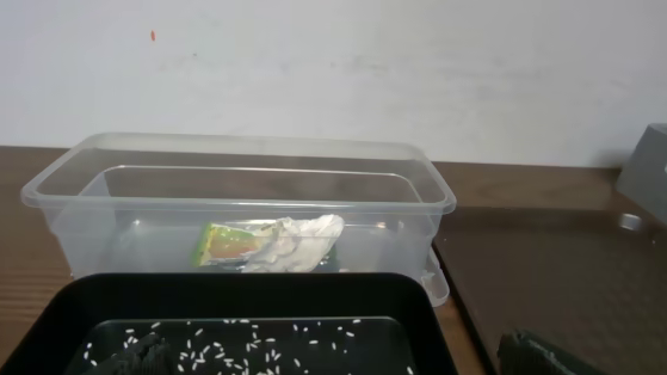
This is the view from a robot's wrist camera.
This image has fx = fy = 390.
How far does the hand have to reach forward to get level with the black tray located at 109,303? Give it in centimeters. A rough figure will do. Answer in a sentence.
The along-axis distance from the fingertips to the black tray located at 109,303 works out to 17 cm.
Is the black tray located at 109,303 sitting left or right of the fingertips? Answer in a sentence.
To reach the black tray located at 109,303, the hand has to go left.
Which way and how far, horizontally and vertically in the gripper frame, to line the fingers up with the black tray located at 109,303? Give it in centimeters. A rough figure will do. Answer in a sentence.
In the gripper's own frame, pointing the fingers straight at the black tray located at 109,303 calls for a shift of 17 cm left and 12 cm down.
